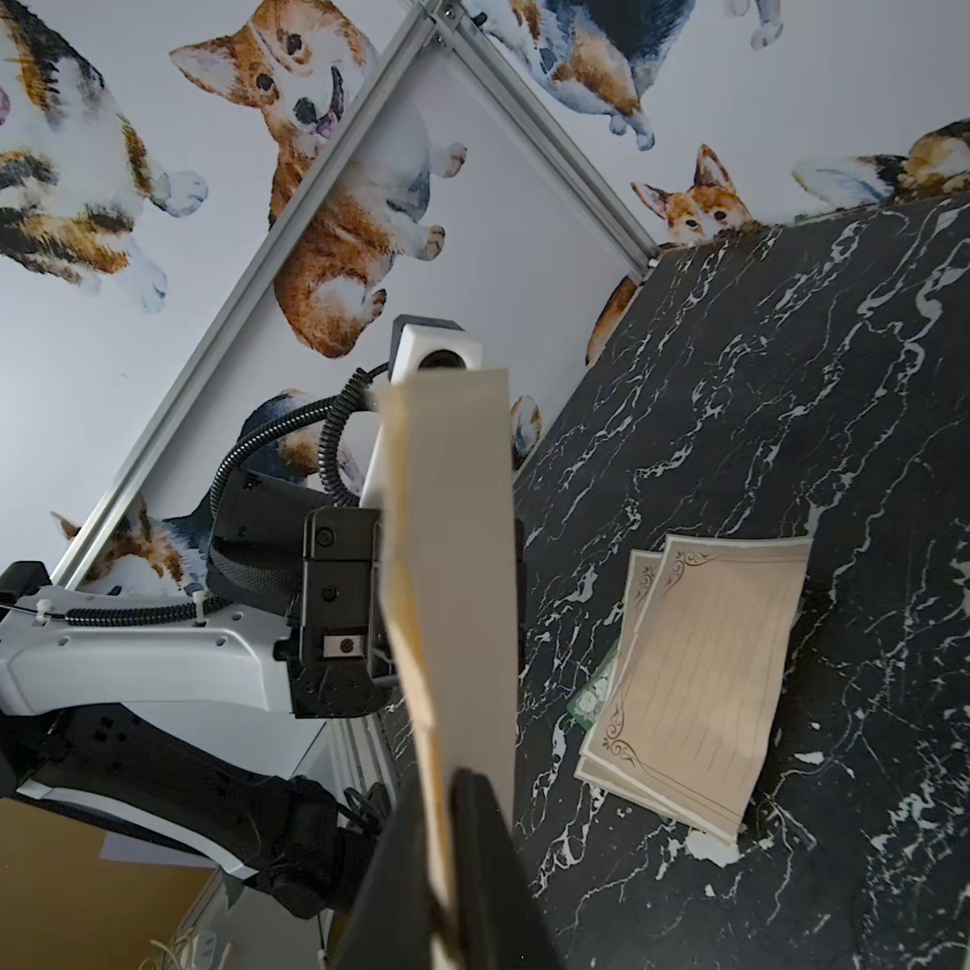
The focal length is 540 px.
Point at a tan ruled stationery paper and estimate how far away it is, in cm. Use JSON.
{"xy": [680, 735], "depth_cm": 38.3}
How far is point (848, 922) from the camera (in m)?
0.27
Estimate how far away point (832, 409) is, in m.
0.43
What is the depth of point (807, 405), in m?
0.45
